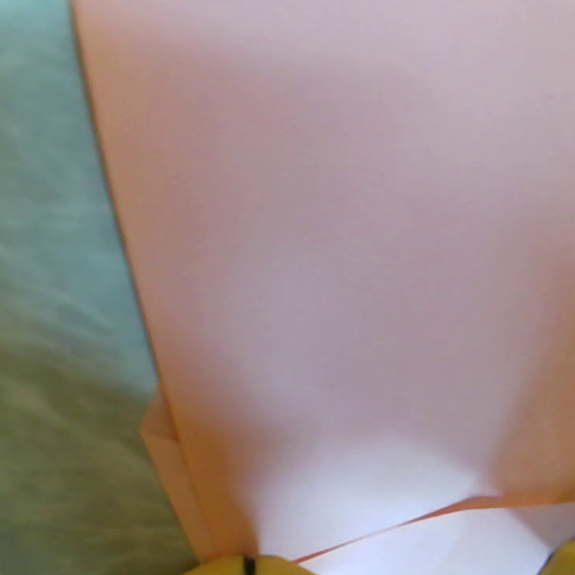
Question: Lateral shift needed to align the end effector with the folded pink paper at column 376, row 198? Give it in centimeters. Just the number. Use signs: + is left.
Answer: -2.8

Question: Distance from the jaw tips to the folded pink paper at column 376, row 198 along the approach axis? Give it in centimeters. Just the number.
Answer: 1.6

